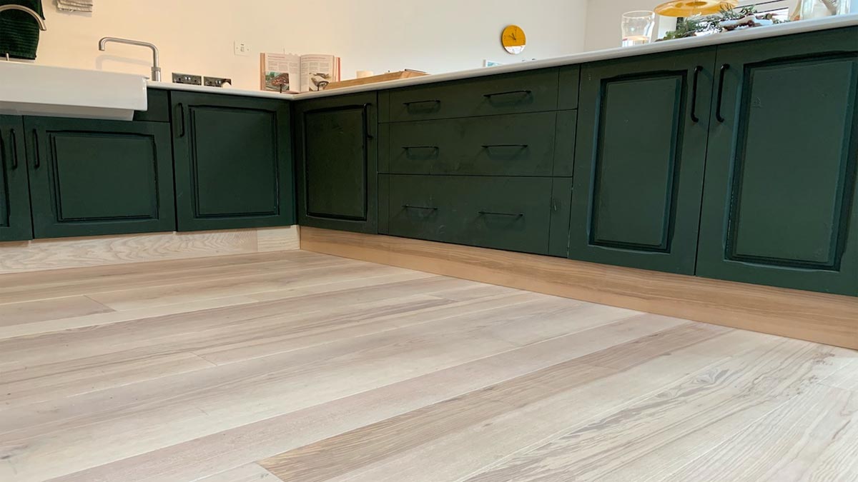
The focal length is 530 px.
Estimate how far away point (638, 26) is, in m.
1.880
